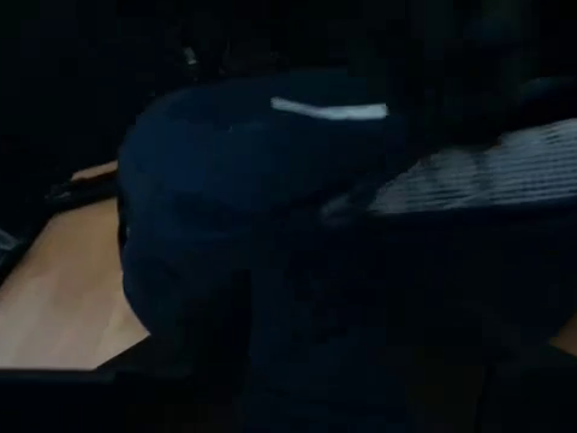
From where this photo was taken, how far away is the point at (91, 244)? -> It's about 510 mm away.
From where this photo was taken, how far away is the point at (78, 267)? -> It's about 467 mm away.
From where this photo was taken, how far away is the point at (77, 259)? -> It's about 484 mm away.
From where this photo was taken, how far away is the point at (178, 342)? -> It's about 64 mm away.
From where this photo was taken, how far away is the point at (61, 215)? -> It's about 609 mm away.
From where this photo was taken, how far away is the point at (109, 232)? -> It's about 525 mm away.
